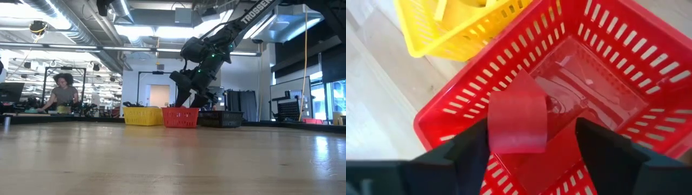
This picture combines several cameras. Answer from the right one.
axial distance tip to the open red basket near (648, 81) (cm) ... 3.0
fingertip offset to the red block near (516, 121) (cm) ... 1.1 left / 0.9 up / 1.1 back
L/R of the open red basket near (648, 81) w.r.t. gripper ... right
Vertical TCP aim correction toward the open red basket near (648, 81) (wrist cam) ... up
